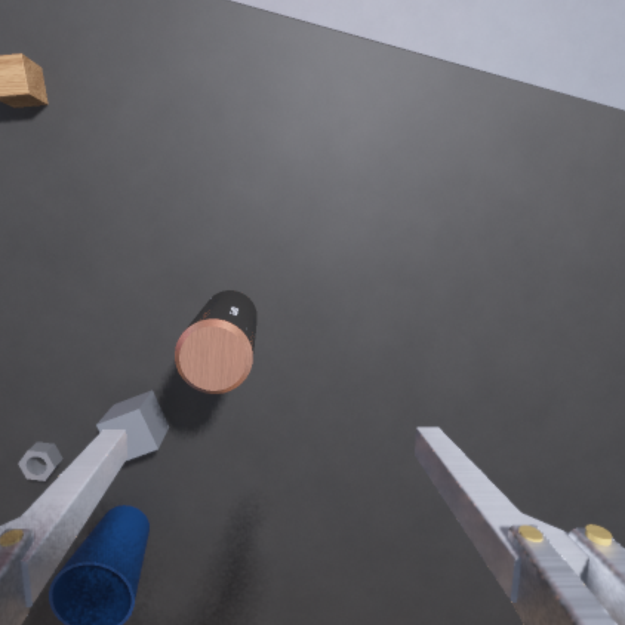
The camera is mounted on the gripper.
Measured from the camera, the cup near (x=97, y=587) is 15.2 inches away.
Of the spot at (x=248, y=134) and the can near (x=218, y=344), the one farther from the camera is the spot at (x=248, y=134).
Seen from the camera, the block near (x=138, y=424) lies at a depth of 14.3 inches.
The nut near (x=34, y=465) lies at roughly 15.6 inches from the camera.
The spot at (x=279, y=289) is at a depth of 15.5 inches.
